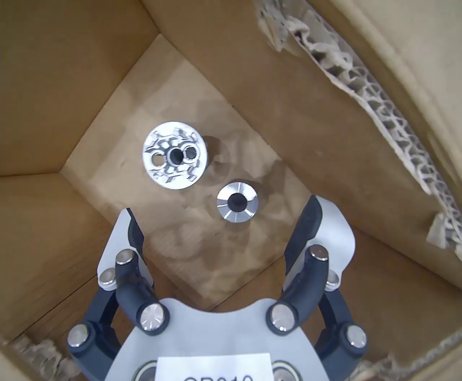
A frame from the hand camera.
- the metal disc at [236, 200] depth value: 16.7 cm
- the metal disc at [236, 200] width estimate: 3.8 cm
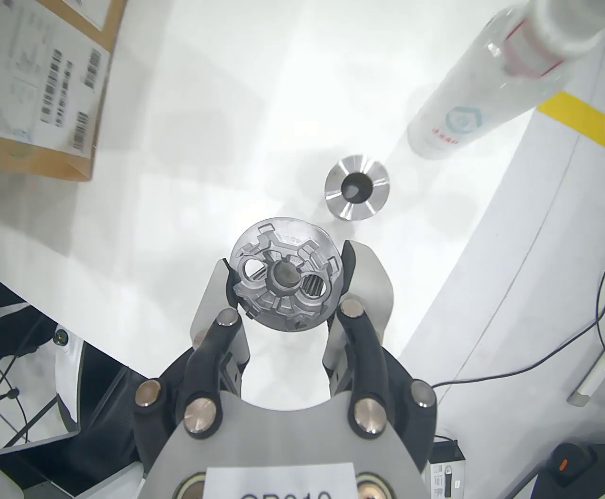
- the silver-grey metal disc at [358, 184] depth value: 14.0 cm
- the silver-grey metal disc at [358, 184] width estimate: 4.0 cm
